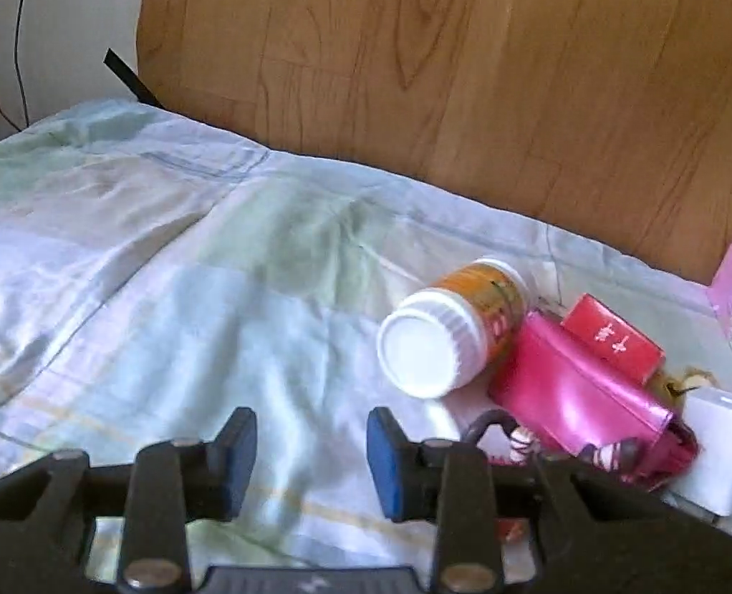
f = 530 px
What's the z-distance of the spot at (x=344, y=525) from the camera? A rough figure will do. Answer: Approx. 19 cm
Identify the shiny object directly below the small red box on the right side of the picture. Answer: It is a shiny pink pouch or purse.
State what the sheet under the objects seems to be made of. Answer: The sheet seems to be made of fabric.
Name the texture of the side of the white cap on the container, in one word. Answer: Ridged
